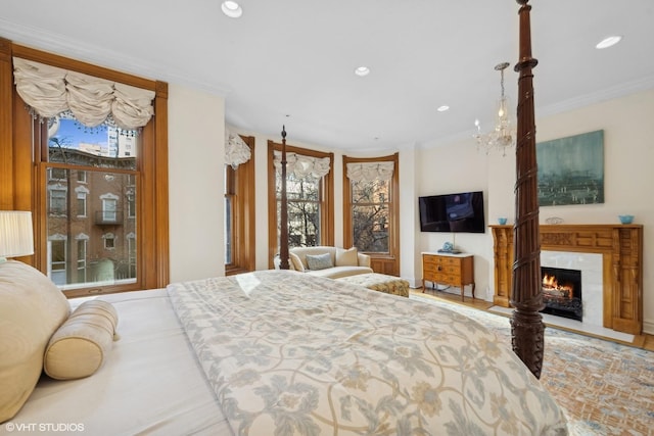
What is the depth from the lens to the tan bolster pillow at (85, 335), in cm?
83.0
